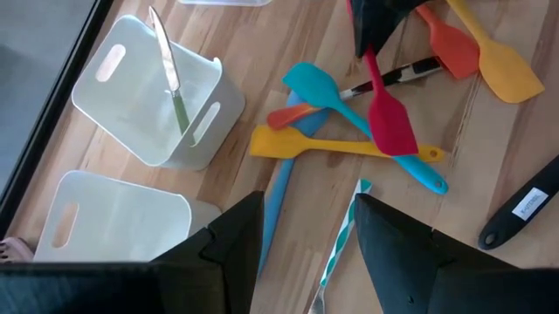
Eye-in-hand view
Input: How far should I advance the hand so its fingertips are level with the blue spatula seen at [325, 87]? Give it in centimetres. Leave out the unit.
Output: 22.7
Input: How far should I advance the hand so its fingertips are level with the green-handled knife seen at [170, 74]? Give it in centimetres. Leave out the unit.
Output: 28.8
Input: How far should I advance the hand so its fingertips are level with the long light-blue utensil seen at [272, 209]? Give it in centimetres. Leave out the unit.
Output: 19.0
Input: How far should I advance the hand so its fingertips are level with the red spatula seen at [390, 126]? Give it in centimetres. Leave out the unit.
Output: 16.0
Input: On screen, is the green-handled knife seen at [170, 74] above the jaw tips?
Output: Yes.
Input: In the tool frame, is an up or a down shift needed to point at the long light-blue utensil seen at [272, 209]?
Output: down
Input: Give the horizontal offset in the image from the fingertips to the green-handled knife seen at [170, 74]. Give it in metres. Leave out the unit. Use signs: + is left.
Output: 0.156
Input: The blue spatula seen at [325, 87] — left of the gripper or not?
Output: No.
